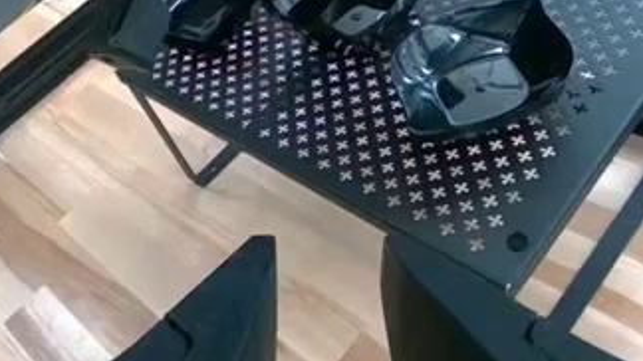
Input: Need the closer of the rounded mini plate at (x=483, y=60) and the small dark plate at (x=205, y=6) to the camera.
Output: the rounded mini plate
